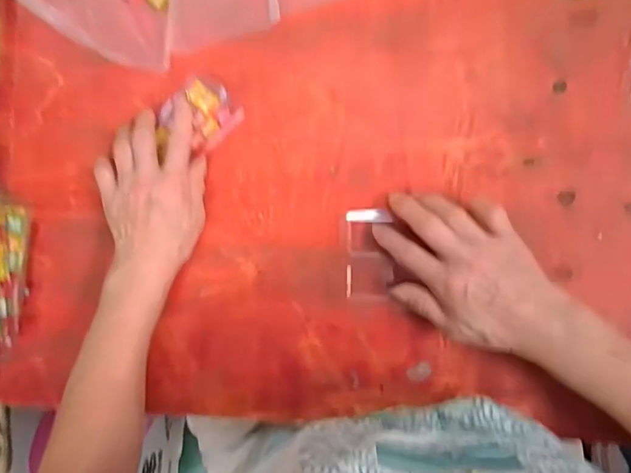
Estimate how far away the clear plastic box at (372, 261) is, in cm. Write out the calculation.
Endpoints: (370, 208), (370, 300)
Real size ≈ 8.0 cm
Size in pixels = 300 - 208 = 92 px
Focal length ≈ 490 px
Depth = focal length · real size / size in pixels = 490 · 8.0 / 92 = 42.6 cm
